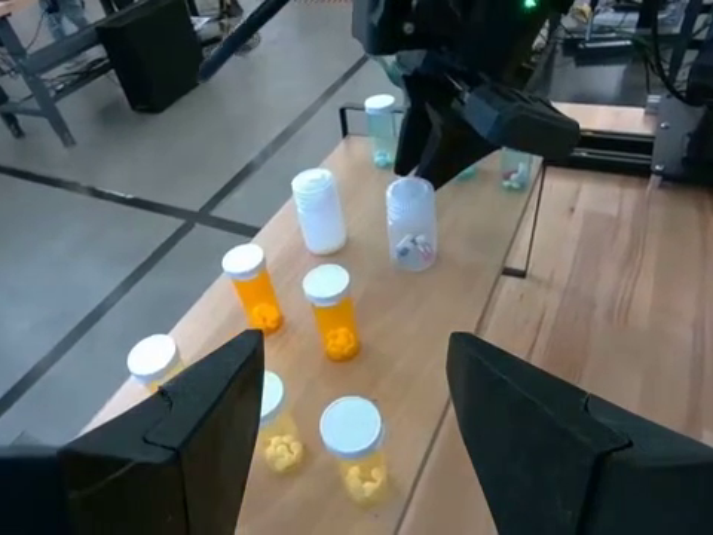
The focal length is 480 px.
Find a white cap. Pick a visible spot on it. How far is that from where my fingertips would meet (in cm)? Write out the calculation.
Where the fingertips would meet: at (365, 355), depth: about 11.0 cm
White cap: at (352, 424), depth: about 20.1 cm
Forward = object depth - fingertip depth = 20.1 - 11.0 = 9.1 cm
Right of the fingertips: about 0.3 cm
Down from the fingertips: about 4.5 cm
Total distance = sqrt(forward^2 + right^2 + down^2) = sqrt(9.1^2 + 0.3^2 + 4.5^2) = 10.2 cm
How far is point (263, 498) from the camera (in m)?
0.245
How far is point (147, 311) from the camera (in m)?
1.865
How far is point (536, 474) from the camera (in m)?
0.073
